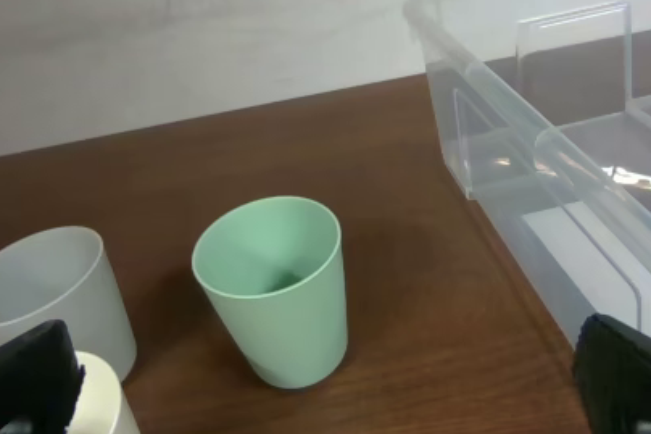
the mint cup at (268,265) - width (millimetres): 64
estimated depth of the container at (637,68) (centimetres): 44.4
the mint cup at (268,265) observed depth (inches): 12.3
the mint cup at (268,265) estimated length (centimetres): 10.1
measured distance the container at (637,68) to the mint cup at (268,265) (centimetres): 35.6
